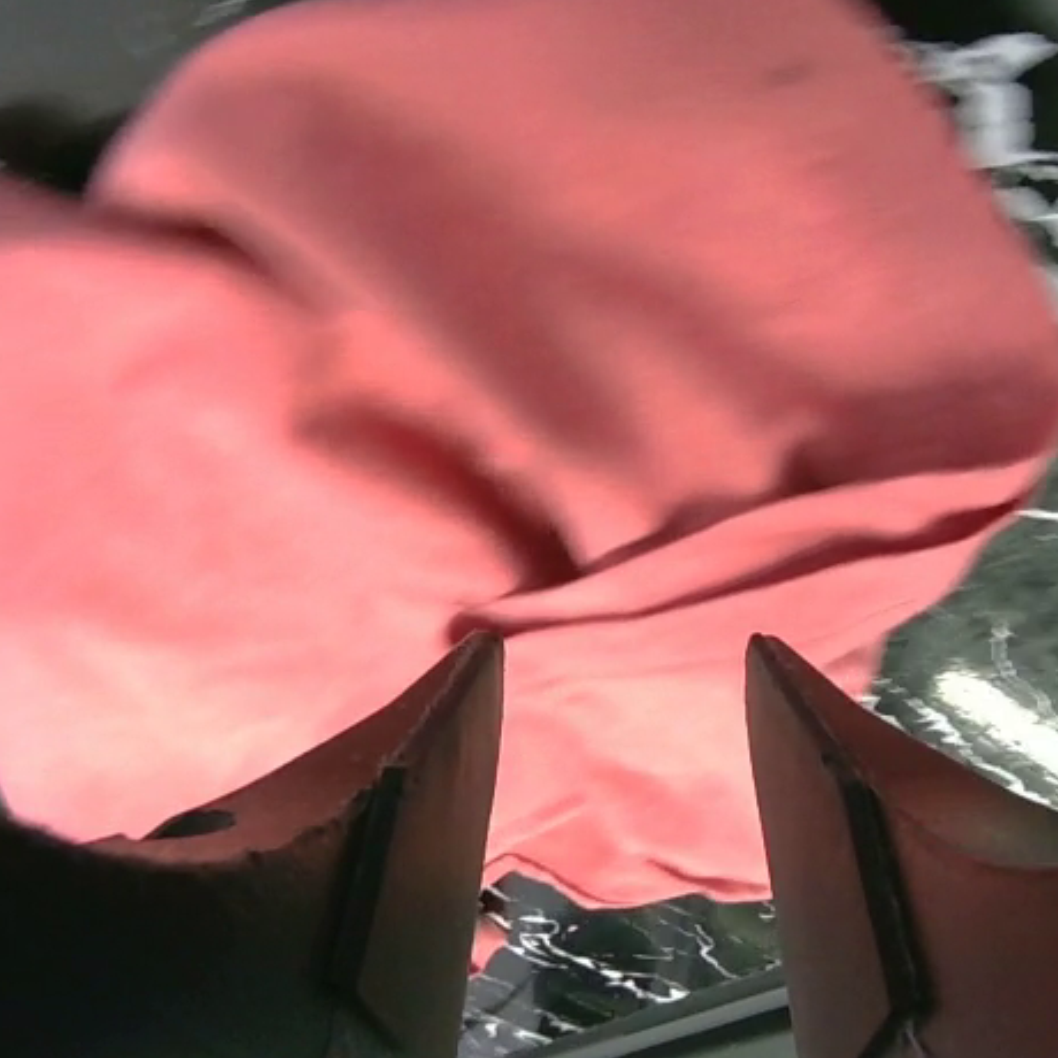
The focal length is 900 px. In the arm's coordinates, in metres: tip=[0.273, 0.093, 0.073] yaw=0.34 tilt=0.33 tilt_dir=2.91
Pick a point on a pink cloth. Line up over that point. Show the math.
Pink cloth: pixel (589, 318)
Where the gripper would land: (684, 501)
Offset right in the picture ≈ -0.021 m
Offset up in the picture ≈ 0.034 m
Picture right, in the arm's axes = (cos(yaw), sin(yaw)) = (cos(0.34), sin(0.34)) = (0.943, 0.333)
Picture up, in the arm's axes = (-sin(yaw), cos(yaw)) = (-0.333, 0.943)
Move = offset right × picture right + offset up × picture up = -0.021 × (0.943, 0.333) + 0.034 × (-0.333, 0.943) = (-0.031, 0.025) m
Goal = tip + move = (0.273, 0.093) + (-0.031, 0.025) = (0.242, 0.118) m
Length of the move = √((-0.031)² + 0.025²) = 0.040 m
Lined up to begin with (within 0.02 m)? 0.040 ≥ 0.02, so no
